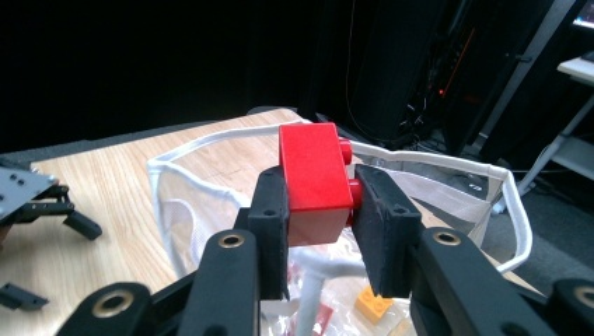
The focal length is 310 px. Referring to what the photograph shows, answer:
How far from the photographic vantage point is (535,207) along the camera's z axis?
5.386 ft

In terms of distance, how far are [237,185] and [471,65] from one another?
6.080ft

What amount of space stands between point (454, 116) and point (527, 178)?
51.5 centimetres

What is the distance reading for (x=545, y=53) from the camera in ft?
5.128

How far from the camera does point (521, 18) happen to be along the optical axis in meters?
1.309

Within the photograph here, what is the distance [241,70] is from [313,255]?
1.509m

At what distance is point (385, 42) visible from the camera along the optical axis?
150.2cm

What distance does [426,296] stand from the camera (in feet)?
0.228

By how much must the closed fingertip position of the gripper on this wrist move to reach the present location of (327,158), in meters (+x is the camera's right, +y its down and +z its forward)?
(0.003, -0.010, 0.003)

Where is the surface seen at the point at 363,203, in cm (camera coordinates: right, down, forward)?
(2.1, 1.1, 9.6)

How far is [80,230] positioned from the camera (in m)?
0.360

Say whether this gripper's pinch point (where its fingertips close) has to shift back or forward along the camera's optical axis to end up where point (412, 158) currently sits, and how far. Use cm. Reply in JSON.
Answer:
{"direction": "forward", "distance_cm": 16.0}

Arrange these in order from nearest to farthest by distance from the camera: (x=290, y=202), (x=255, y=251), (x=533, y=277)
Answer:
(x=255, y=251) < (x=290, y=202) < (x=533, y=277)

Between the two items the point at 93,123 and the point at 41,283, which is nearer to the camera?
the point at 41,283

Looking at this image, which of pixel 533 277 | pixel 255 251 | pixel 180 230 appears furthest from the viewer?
pixel 533 277

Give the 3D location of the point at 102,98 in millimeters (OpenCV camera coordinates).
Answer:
(-835, -301, 1307)

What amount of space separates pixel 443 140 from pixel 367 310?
1.923 metres

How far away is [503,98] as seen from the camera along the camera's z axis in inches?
70.54

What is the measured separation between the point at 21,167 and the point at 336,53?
1.497 m

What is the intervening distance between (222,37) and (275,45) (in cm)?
27.6

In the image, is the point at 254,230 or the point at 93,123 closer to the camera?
the point at 254,230

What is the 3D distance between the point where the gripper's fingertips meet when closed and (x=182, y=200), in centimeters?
18.4

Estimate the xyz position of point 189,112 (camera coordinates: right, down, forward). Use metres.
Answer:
(-0.540, -0.282, 1.543)

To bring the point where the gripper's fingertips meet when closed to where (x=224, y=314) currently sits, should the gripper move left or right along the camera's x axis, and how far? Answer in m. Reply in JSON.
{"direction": "left", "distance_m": 0.021}

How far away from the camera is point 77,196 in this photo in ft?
1.391

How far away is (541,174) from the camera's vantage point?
1768 mm

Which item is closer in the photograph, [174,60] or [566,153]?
[174,60]
